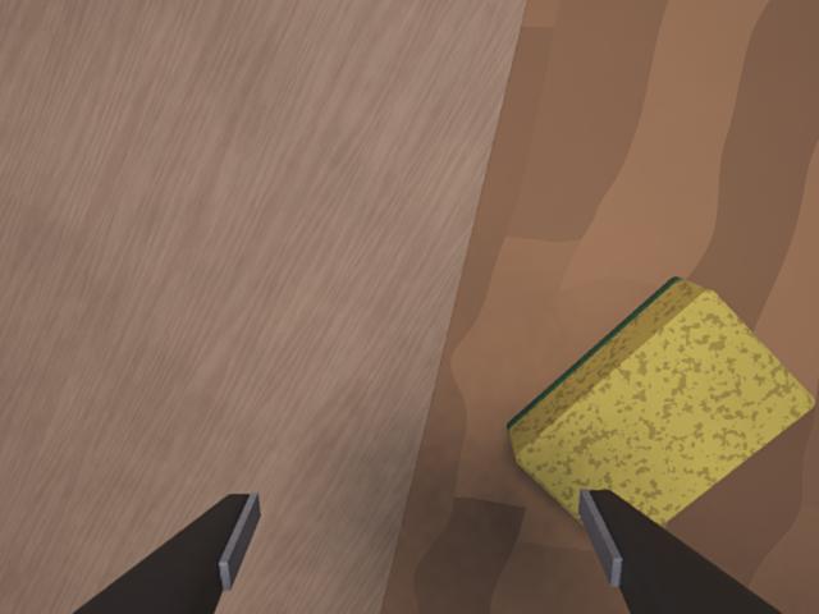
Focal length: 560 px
The lateral and vertical move bringing the gripper in line with the surface at (650, 193) is 0.103 m right and 0.053 m up.
Relative to where the gripper currently aims, the surface at (572, 310) lies 0.073 m right and 0.001 m up.
In this image, the sponge sits on the gripper's right.
Relative to the gripper, the surface at (549, 365) is on the right.
